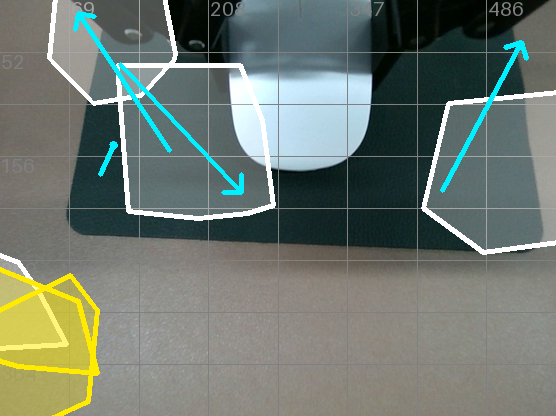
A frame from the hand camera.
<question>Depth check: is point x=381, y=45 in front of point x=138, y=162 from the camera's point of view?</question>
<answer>Yes</answer>
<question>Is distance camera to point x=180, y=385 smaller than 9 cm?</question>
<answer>No</answer>
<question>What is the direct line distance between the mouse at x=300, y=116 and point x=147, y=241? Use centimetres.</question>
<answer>8.5</answer>
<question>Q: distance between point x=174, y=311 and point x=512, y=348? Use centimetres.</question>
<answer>13.6</answer>
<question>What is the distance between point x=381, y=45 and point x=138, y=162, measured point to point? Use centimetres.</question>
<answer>11.5</answer>
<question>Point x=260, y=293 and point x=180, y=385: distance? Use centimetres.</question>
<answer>4.7</answer>
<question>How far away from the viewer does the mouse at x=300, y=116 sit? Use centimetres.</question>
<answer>13.7</answer>
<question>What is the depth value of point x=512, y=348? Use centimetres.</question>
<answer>13.2</answer>
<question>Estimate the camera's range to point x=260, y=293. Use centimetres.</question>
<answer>14.0</answer>
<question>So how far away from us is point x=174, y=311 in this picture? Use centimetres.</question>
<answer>13.9</answer>
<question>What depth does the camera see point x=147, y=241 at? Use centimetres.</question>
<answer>14.7</answer>
